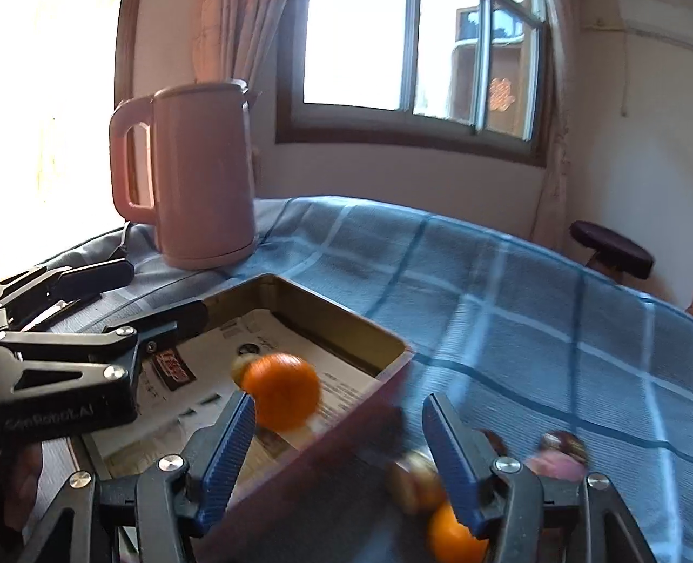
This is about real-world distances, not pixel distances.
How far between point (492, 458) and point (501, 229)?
2.115 metres

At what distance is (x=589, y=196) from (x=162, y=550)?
264.6cm

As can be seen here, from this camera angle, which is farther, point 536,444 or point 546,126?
point 546,126

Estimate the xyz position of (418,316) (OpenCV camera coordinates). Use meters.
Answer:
(0.068, 0.032, 0.309)

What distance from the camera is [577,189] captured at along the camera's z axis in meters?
1.927

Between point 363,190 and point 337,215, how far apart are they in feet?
3.106

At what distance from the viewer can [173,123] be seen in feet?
1.019

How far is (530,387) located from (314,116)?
3.871 feet

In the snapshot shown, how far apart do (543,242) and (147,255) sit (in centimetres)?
235.9

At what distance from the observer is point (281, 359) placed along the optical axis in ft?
0.619

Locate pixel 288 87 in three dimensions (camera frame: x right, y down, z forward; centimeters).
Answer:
(-19.3, -67.6, 99.7)

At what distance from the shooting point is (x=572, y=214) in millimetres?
2007

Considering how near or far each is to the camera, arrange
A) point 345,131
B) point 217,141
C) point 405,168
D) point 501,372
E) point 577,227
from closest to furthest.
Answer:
1. point 501,372
2. point 217,141
3. point 345,131
4. point 405,168
5. point 577,227

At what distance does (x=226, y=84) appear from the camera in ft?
1.027

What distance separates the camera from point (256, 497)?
0.112 metres

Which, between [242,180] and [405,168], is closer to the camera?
[242,180]

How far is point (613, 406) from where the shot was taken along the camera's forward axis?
0.205 m

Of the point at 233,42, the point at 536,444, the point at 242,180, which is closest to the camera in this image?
the point at 536,444

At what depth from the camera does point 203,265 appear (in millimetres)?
378

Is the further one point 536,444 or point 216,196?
point 216,196

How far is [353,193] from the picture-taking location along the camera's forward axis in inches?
51.78

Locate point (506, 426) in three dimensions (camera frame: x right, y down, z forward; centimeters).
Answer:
(11.4, 9.9, 19.7)

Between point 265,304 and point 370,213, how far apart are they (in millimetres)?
205
